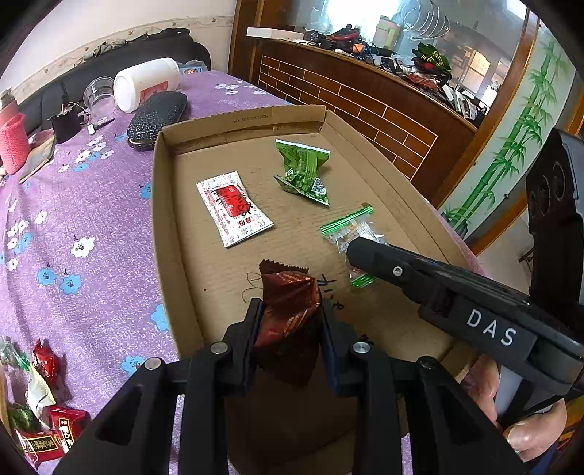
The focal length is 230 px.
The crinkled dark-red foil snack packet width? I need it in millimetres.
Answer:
27
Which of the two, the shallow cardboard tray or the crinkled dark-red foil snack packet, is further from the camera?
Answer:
shallow cardboard tray
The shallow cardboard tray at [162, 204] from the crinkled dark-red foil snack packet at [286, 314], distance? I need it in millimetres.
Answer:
121
